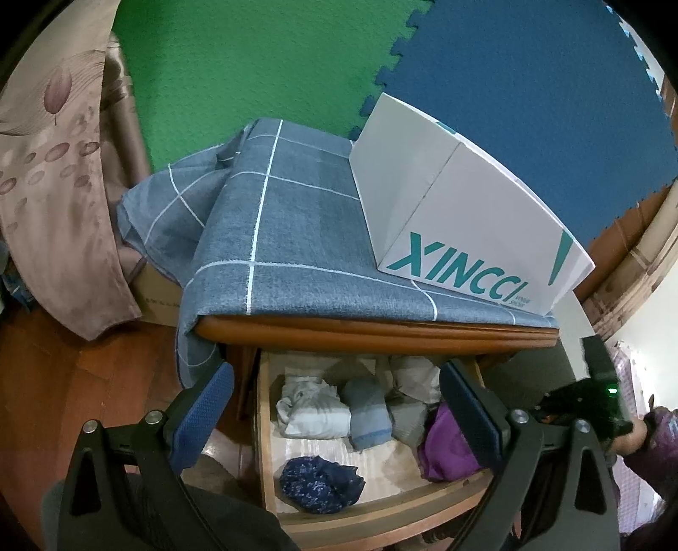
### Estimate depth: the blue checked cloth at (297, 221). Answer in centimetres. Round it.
approximately 21 cm

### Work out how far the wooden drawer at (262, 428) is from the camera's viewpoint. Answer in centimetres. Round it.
approximately 23 cm

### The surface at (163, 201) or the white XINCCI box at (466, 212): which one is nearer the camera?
the white XINCCI box at (466, 212)

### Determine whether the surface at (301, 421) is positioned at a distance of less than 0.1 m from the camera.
no

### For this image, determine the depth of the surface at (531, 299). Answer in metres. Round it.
approximately 0.24 m

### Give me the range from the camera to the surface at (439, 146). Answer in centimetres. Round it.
approximately 14 cm

